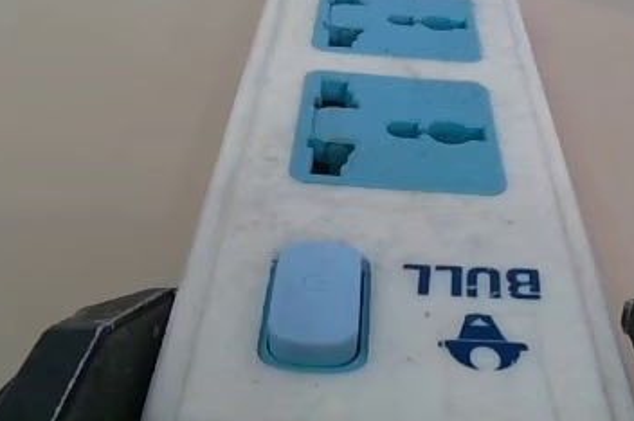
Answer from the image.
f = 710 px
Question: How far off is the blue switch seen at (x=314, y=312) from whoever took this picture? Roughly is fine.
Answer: 0.08 m

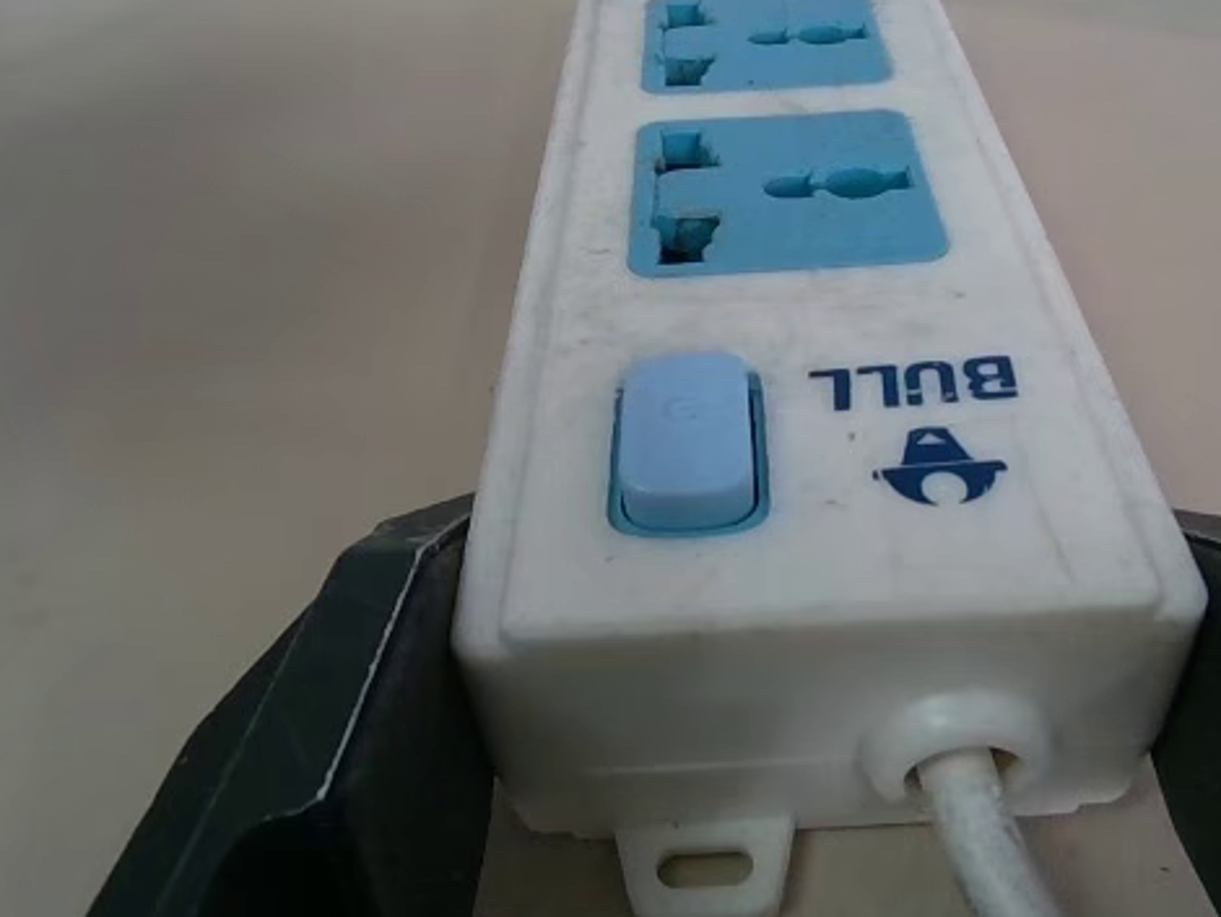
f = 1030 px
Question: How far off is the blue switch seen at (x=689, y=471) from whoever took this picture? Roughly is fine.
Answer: 0.08 m

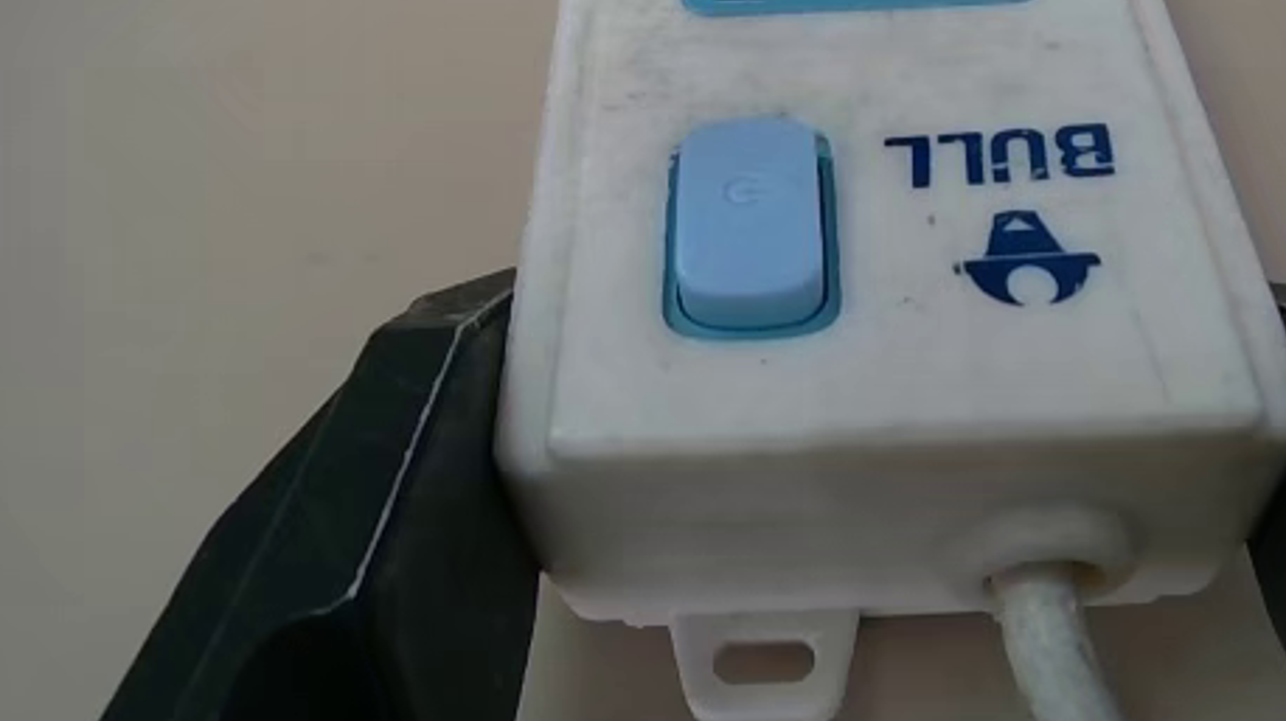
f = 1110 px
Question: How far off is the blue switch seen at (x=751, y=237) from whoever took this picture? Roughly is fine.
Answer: 0.08 m

